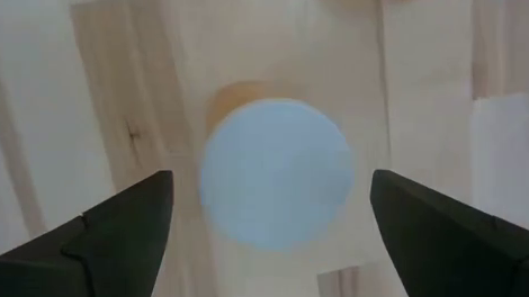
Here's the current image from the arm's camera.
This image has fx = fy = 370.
A grasp on the white-capped orange pill bottle requires a jaw opening of about 4.4 centimeters.
In this image, the depth of the white-capped orange pill bottle is roughly 10.3 centimeters.
